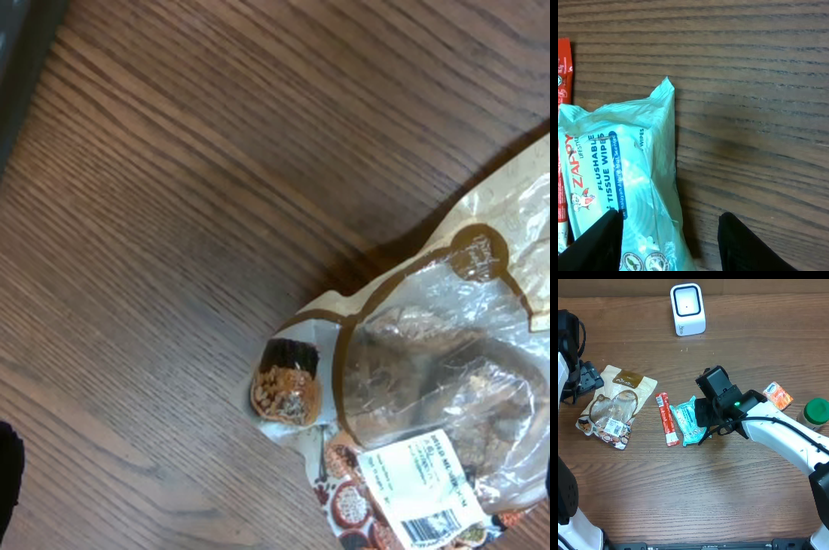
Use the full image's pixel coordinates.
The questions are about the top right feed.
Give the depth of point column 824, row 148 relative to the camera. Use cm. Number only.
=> 14.4
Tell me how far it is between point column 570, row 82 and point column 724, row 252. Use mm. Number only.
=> 144
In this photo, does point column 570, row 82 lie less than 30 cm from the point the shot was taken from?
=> yes
